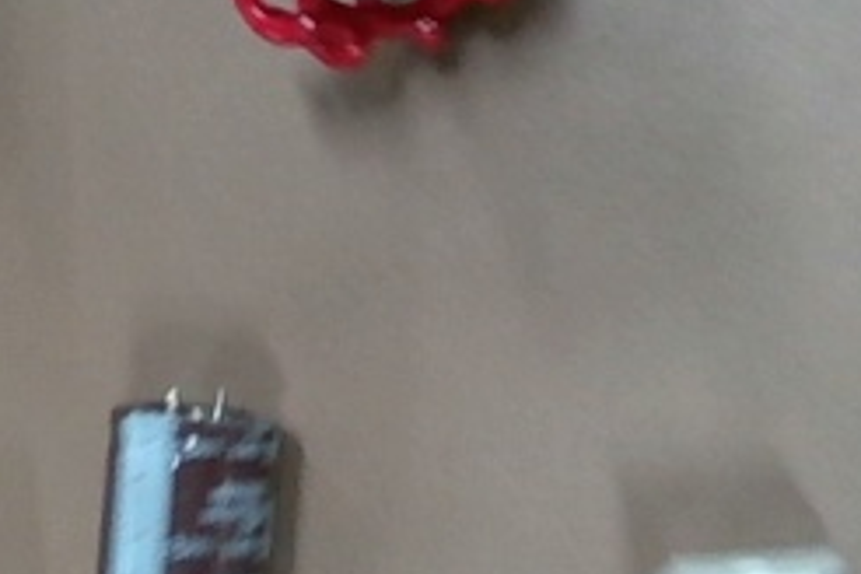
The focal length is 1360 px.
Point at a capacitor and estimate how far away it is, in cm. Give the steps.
Location: (197, 547)
Edges: (104, 541), (278, 557)
Apparent size = √((278 − 104)² + (557 − 541)²) = 175 px
Real size ≈ 3.2 cm
Distance from the camera = focal length × real size / apparent size = 1360 × 3.2 / 175 = 24.9 cm
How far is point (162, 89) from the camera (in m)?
0.264
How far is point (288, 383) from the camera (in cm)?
24.9
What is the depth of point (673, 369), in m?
0.222
